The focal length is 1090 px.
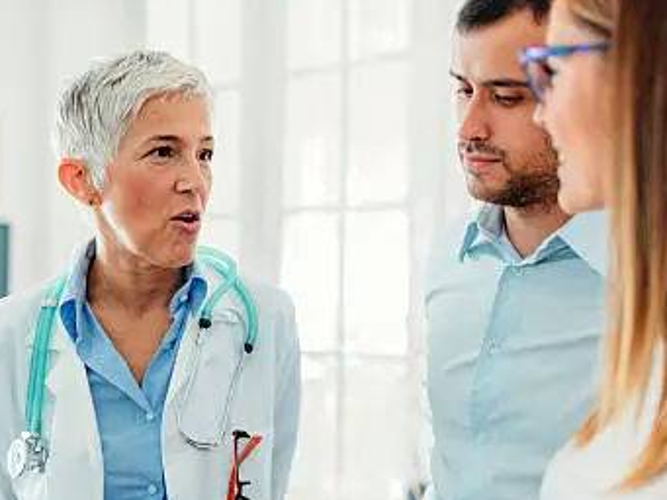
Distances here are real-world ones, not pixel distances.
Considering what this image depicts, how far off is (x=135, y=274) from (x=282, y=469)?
0.48 metres

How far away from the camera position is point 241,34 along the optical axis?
389 cm

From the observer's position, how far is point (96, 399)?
1.73m

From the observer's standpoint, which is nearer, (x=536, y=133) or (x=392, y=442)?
(x=536, y=133)

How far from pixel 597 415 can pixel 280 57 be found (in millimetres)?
2865

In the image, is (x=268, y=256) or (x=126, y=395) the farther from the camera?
(x=268, y=256)

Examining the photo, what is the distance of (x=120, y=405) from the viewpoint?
68.0 inches

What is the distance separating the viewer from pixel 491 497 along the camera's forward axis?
154cm

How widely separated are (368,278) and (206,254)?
149 cm

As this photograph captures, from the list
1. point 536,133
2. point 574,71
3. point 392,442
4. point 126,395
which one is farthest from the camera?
point 392,442

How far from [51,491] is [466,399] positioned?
2.12ft

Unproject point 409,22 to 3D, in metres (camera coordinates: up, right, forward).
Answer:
(0.68, 0.23, 3.31)

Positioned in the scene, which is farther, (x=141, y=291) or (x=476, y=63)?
(x=141, y=291)

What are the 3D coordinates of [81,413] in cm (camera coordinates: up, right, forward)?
(-26, -40, 169)

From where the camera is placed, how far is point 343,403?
11.3ft

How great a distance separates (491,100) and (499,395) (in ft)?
1.36

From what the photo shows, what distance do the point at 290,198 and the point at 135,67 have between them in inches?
76.1

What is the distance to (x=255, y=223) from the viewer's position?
3802 millimetres

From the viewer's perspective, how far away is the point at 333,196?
3.54m

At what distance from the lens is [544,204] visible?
1.56 metres

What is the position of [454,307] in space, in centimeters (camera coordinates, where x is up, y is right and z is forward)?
(-9, 19, 168)

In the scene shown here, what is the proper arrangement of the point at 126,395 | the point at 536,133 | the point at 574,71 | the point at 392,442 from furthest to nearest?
1. the point at 392,442
2. the point at 126,395
3. the point at 536,133
4. the point at 574,71

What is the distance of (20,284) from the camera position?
4.21 m
